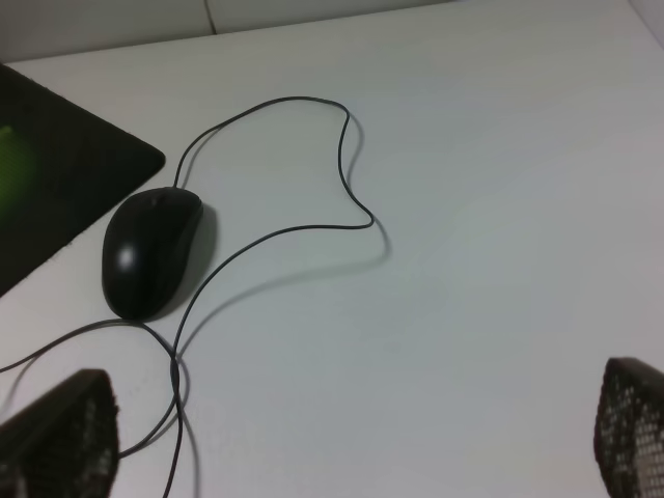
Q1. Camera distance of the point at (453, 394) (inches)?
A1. About 15.5 in.

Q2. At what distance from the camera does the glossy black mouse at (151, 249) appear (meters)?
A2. About 0.441 m.

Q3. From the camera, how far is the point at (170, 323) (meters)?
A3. About 0.442 m.

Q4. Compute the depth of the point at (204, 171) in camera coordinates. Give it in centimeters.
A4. About 54.0 cm.

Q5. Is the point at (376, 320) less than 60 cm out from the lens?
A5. Yes.

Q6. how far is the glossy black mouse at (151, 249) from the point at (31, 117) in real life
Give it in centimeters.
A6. About 24.6 cm.

